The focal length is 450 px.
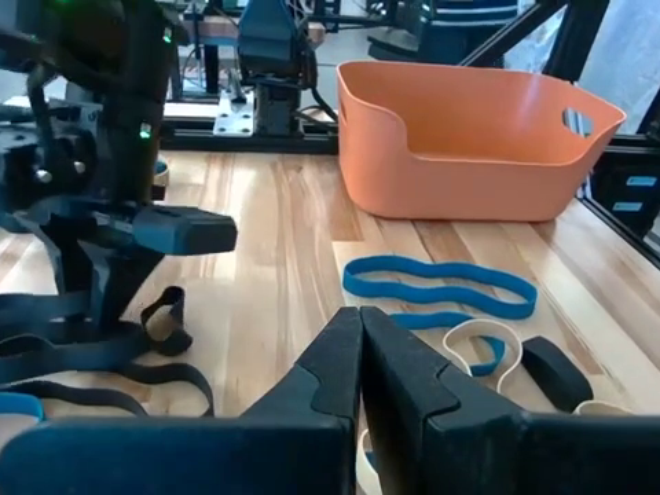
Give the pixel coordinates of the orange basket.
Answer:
(470, 131)

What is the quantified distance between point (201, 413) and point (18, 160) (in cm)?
16.5

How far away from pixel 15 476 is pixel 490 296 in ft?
1.163

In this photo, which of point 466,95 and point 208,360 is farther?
point 466,95

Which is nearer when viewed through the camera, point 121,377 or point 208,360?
point 121,377

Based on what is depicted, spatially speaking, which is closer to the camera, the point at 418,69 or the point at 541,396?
the point at 541,396

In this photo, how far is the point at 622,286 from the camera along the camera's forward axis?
15.86 inches

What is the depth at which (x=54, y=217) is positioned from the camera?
26.1 cm

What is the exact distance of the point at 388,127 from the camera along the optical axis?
396 mm

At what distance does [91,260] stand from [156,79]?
0.376ft

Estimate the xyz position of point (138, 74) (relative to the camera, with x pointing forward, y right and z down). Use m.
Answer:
(0.245, -0.107, -0.096)

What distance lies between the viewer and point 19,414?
9.68 inches

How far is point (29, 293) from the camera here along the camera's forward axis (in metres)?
0.331

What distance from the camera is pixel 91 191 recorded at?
0.810 ft

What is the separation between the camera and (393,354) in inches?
3.08

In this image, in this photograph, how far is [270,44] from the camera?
495mm

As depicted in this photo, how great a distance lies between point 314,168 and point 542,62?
32.9cm

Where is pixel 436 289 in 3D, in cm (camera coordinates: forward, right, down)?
(36.1, 8.6, 3.4)
